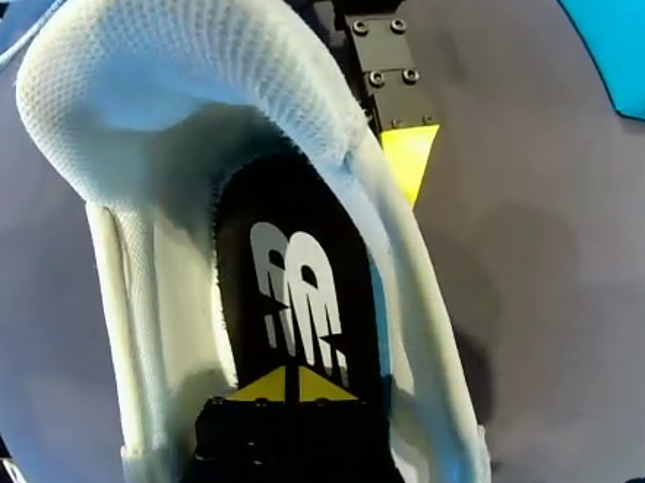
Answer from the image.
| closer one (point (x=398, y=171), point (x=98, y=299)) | point (x=398, y=171) |
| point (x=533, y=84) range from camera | 0.13 metres |
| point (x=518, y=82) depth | 0.14 metres |
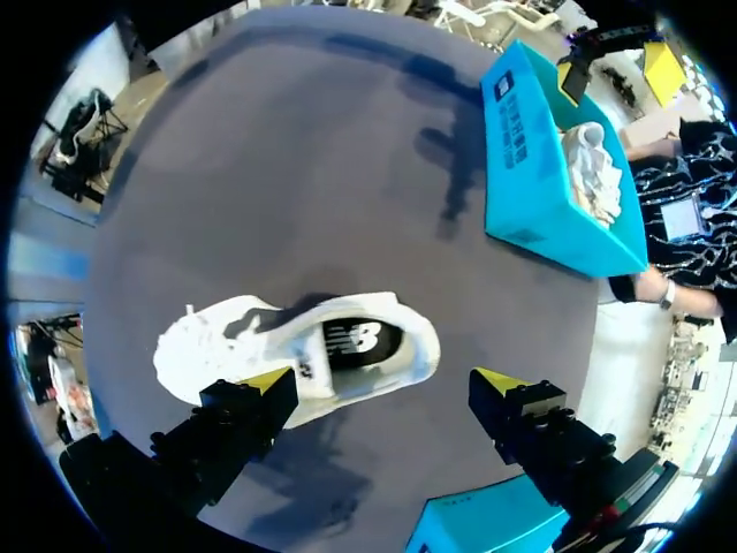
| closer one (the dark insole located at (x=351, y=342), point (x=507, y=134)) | the dark insole located at (x=351, y=342) |
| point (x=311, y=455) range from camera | 0.23 metres |
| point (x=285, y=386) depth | 0.10 metres |
